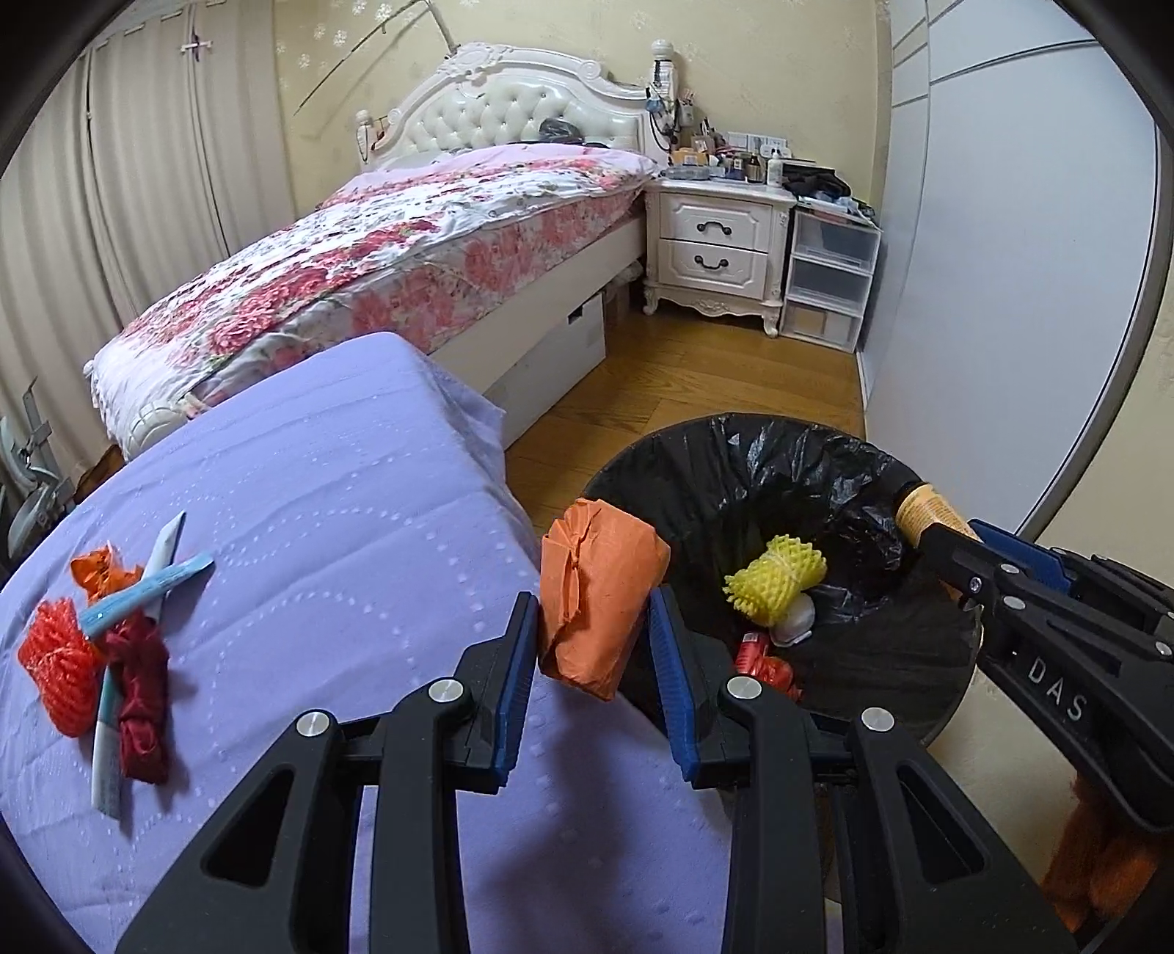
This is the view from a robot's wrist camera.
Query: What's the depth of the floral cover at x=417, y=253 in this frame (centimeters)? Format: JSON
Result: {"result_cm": 65.4}
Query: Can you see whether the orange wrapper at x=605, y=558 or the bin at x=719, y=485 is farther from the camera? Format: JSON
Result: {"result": "bin"}
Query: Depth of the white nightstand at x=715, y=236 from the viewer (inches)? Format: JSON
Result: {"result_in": 54.5}
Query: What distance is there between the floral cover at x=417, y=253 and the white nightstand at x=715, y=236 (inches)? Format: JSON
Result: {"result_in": 45.5}
